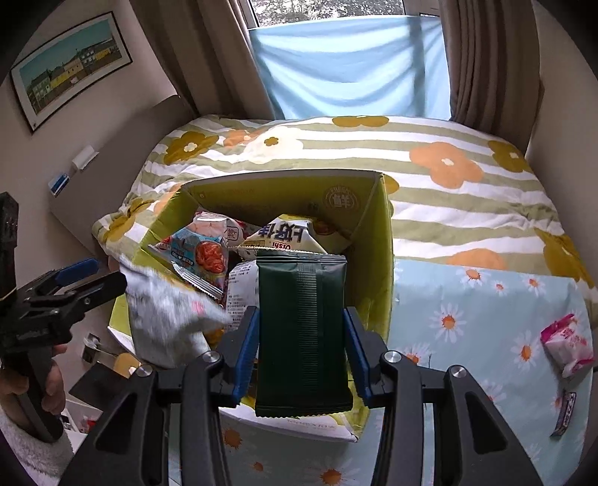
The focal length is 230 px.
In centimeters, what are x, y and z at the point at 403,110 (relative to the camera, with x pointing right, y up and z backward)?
(59.6, 82.5, -102.2)

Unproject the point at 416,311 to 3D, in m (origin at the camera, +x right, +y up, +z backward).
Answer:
(0.145, -0.068, -0.250)

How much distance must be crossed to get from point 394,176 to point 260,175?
1.758 ft

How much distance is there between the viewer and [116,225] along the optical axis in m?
0.732

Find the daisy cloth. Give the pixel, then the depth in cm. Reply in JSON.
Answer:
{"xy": [485, 306], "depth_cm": 22.4}

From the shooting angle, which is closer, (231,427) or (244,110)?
(231,427)

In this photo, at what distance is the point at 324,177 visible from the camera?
0.802ft

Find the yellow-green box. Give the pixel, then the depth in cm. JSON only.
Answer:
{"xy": [377, 239], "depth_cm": 20.2}

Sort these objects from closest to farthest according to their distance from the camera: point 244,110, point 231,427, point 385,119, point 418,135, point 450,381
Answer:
point 450,381
point 231,427
point 418,135
point 385,119
point 244,110

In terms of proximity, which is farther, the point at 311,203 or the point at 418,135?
the point at 418,135

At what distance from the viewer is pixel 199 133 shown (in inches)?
41.55

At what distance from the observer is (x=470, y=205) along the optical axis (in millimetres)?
527

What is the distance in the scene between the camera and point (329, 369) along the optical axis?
0.106m

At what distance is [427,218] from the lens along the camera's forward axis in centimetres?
53.9

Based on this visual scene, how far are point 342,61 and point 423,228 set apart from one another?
106.4 cm

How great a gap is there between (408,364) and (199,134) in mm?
1344

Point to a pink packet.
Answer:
(568,342)

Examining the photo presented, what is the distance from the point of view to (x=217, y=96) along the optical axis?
3.826ft

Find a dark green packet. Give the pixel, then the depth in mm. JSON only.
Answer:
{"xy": [303, 333], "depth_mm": 112}

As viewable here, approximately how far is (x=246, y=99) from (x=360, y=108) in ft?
2.293

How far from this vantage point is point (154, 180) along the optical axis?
0.879 meters
